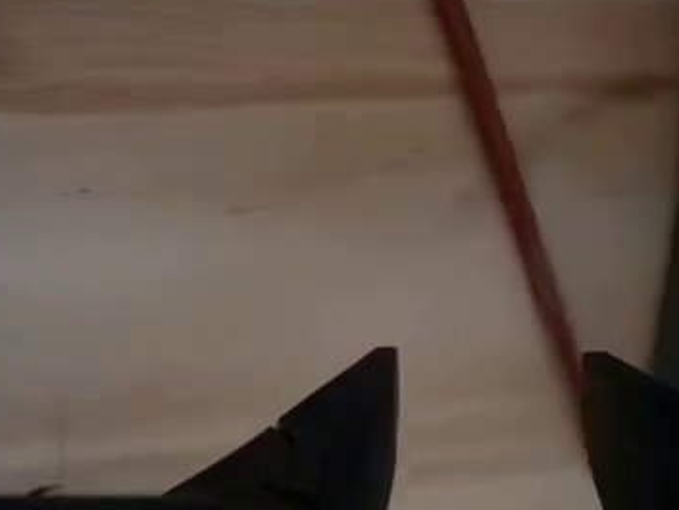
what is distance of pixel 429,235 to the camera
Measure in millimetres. I'd say 171mm.
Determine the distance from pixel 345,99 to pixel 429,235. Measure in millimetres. Looks like 42mm.
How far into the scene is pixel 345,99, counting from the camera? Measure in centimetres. The depth is 16.3cm.
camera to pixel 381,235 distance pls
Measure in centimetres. Roughly 17.1cm from the viewpoint.
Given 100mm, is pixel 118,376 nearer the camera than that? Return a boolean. False
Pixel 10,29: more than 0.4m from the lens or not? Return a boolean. False
